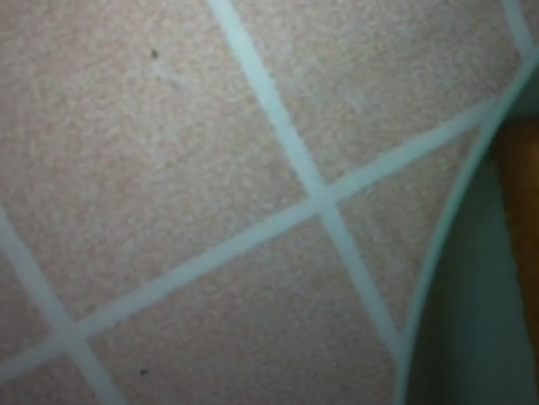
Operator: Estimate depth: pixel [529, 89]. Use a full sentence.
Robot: The photo places pixel [529, 89] at a depth of 138 millimetres.
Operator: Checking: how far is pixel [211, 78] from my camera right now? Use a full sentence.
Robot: The range from the camera to pixel [211, 78] is 131 millimetres.
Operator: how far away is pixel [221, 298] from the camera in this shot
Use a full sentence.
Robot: As far as I can tell, pixel [221, 298] is 138 millimetres from the camera.
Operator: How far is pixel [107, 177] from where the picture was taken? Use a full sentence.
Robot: From the viewpoint of this photo, pixel [107, 177] is 131 millimetres away.
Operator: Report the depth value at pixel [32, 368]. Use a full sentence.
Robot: The distance between the lens and pixel [32, 368] is 135 millimetres.
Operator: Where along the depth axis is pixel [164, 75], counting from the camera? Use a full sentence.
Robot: The camera sees pixel [164, 75] at a depth of 130 millimetres.
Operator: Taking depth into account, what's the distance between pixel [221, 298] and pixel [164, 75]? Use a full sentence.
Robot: The Euclidean distance from pixel [221, 298] to pixel [164, 75] measures 34 millimetres.
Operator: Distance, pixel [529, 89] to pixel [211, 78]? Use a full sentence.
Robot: The 3D distance between pixel [529, 89] and pixel [211, 78] comes to 49 millimetres.
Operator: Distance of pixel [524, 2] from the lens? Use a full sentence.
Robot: The depth of pixel [524, 2] is 135 millimetres.
